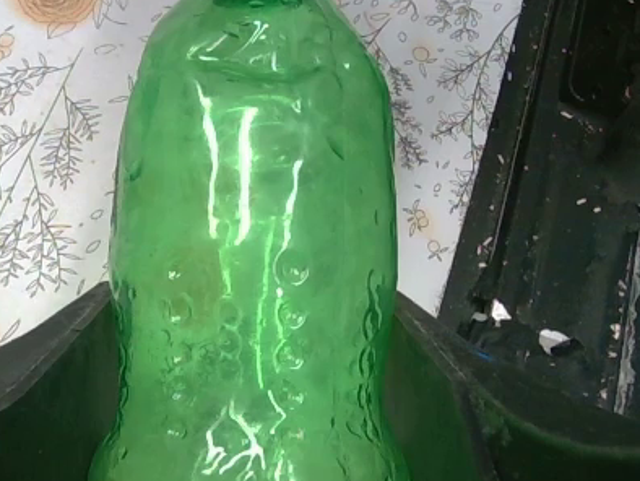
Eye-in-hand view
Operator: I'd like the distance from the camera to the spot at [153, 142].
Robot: Roughly 0.108 m.
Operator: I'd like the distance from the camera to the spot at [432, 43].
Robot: Roughly 0.346 m.
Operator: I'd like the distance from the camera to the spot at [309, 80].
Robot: Roughly 0.111 m.
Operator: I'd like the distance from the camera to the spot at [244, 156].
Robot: Roughly 0.105 m.
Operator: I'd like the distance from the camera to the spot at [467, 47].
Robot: Roughly 0.350 m.
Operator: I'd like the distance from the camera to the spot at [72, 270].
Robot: Roughly 0.270 m.
